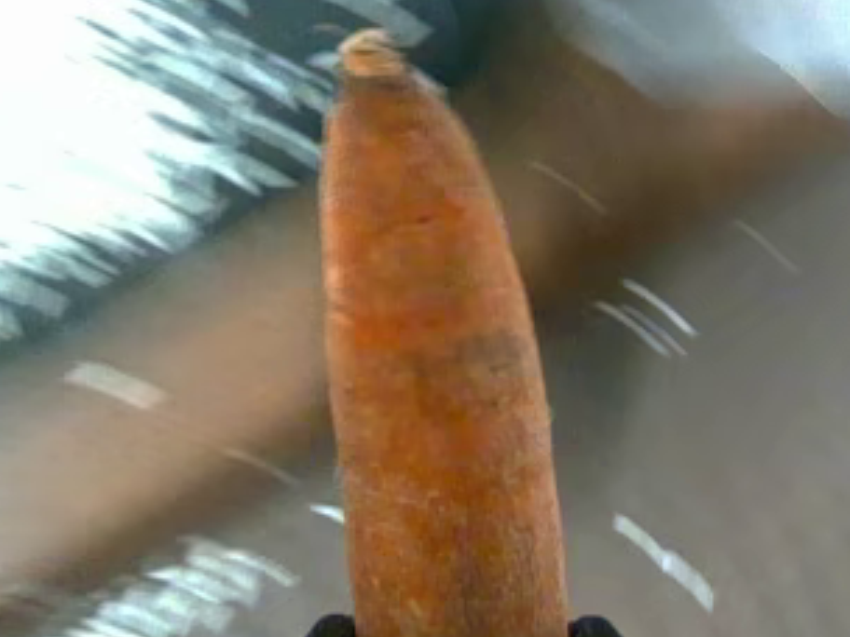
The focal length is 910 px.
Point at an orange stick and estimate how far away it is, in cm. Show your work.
Position in the image: (440, 414)
Opposite edges: (338, 448), (550, 428)
Size in pixels = sqrt((550 - 338)^2 + (448 - 428)^2) = 213 px
Physical size ≈ 2.1 cm
Depth = focal length * physical size / size in pixels = 910 * 2.1 / 213 = 9.0 cm
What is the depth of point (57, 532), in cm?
19.1
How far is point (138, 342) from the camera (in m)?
0.189
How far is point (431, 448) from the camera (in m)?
0.085
